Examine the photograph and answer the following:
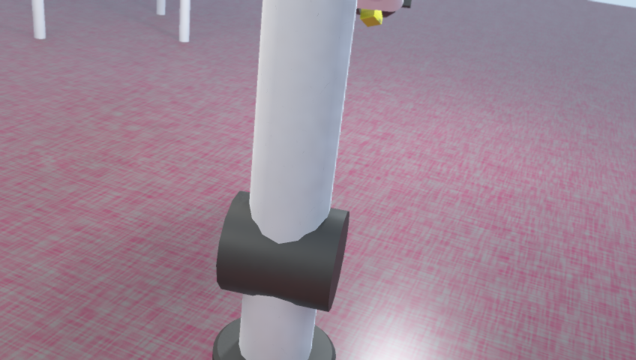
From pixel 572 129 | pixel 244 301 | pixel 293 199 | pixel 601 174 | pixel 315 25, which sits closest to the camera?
pixel 315 25

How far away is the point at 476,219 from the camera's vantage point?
0.974 m

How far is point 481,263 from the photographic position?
85.3 centimetres

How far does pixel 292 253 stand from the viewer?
1.668 ft

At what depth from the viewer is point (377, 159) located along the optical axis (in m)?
1.155

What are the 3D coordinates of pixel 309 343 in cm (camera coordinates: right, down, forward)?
(-0.8, 14.9, 57.7)

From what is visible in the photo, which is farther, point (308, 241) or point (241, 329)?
point (241, 329)

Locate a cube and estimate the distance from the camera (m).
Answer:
[371, 17], 0.910 m

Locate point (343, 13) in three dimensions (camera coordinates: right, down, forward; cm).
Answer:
(1.8, -11.6, 44.0)

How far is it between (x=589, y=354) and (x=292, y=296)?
37.8 centimetres

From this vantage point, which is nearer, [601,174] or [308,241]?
[308,241]

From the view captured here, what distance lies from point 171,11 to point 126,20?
247 millimetres

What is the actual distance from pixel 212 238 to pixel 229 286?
302 millimetres

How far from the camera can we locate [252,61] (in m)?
1.700

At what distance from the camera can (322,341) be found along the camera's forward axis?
2.006ft

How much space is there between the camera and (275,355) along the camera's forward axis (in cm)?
56.0

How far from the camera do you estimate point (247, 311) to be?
0.558 meters

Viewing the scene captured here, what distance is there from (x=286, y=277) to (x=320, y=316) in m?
0.209
